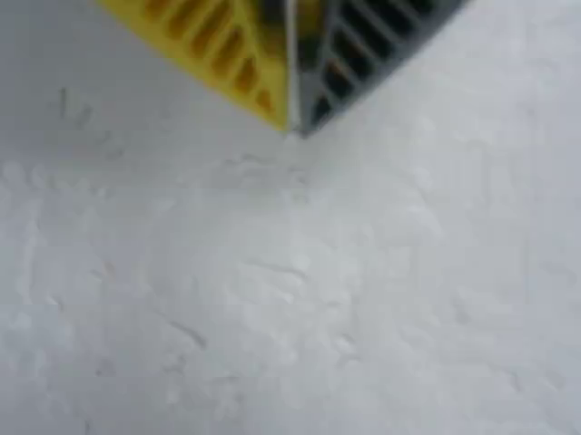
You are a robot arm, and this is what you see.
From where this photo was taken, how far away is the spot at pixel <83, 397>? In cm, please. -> About 14.3 centimeters from the camera.
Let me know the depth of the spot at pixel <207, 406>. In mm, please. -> Estimated at 143 millimeters.
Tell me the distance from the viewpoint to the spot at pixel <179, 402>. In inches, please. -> The camera is 5.6 inches from the spot at pixel <179, 402>.
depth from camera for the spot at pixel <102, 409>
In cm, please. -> It's 14.2 centimeters away.
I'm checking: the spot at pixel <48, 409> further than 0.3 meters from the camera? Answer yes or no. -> no
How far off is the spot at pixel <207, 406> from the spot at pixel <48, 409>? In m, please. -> approx 0.055 meters
